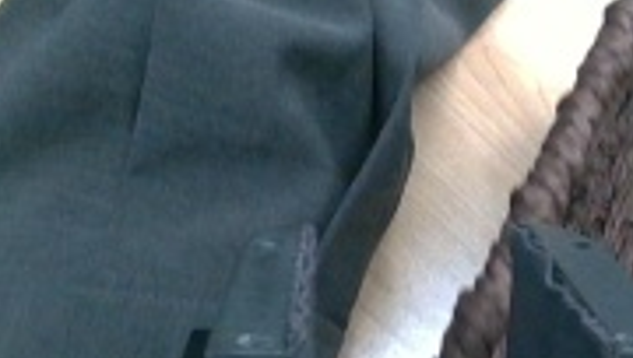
### For this image, determine the depth of the surface at (124, 149).
~18.8cm

### For this image, determine the depth of the surface at (360, 135).
~20.9cm

### For this image, determine the depth of the surface at (613, 184).
~24.7cm

### For this image, determine the depth of the surface at (82, 342).
~17.8cm

